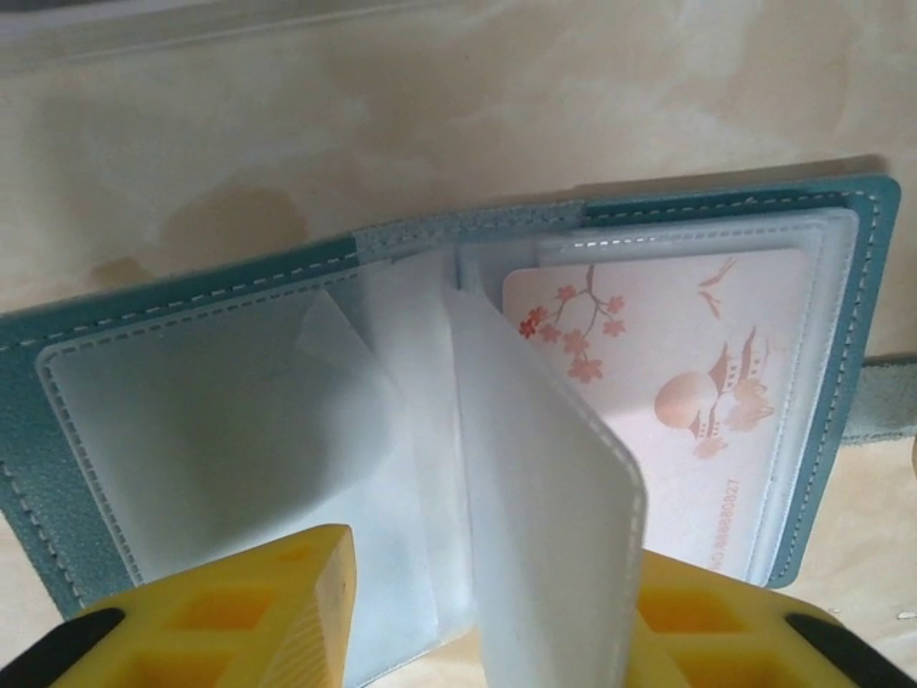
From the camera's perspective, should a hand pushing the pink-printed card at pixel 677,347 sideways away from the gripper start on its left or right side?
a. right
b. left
b
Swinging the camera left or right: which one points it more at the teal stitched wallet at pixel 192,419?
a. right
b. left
b
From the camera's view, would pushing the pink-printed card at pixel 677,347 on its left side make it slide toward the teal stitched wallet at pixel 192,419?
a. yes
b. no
b
